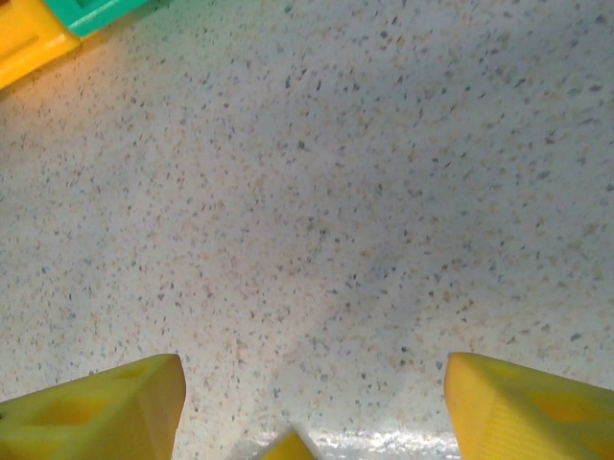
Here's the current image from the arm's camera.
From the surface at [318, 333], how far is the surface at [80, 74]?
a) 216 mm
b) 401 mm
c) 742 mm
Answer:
a) 216 mm
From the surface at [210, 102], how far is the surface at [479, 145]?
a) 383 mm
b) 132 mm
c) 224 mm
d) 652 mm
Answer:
b) 132 mm
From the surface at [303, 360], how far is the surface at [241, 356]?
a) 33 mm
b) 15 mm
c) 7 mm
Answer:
a) 33 mm
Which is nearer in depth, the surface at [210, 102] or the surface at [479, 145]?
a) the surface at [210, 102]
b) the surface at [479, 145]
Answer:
b) the surface at [479, 145]
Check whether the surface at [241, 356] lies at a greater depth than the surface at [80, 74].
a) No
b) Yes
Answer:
a) No
